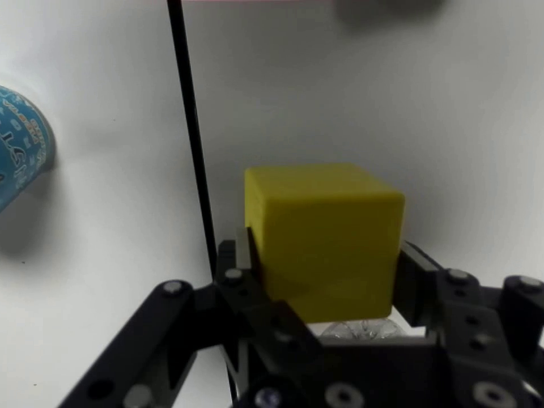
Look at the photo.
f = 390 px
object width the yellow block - 2.1 inches
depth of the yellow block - 5.6 inches
